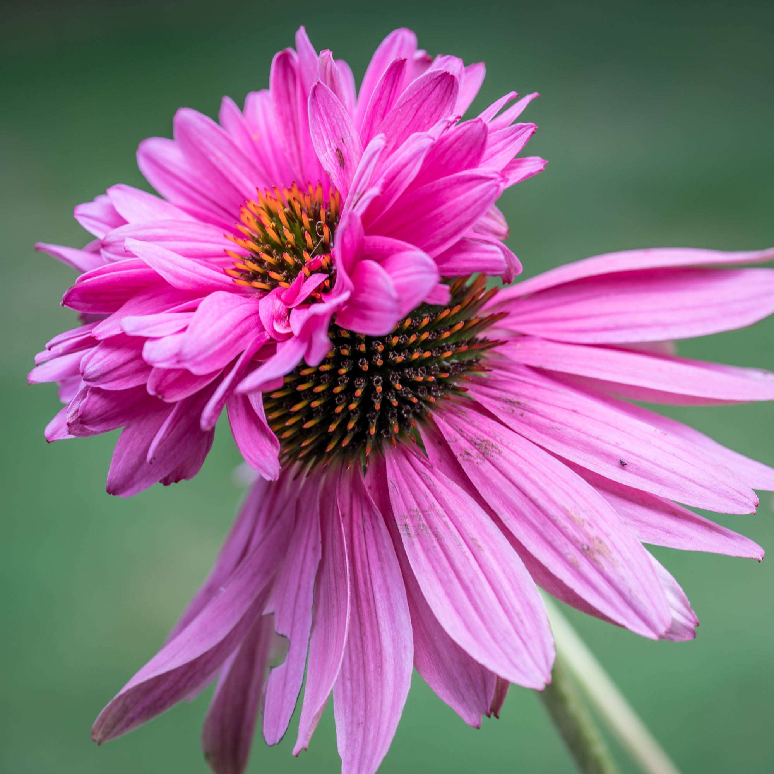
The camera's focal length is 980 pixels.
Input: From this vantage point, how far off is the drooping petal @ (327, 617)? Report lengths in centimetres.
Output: about 11.3 centimetres
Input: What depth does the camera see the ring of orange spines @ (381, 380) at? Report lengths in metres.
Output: about 0.123 metres
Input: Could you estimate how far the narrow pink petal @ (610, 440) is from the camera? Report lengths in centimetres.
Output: about 11.2 centimetres
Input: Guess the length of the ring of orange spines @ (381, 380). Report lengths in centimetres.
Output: about 3.3 centimetres
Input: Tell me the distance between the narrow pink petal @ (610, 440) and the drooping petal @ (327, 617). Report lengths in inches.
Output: about 1.5 inches
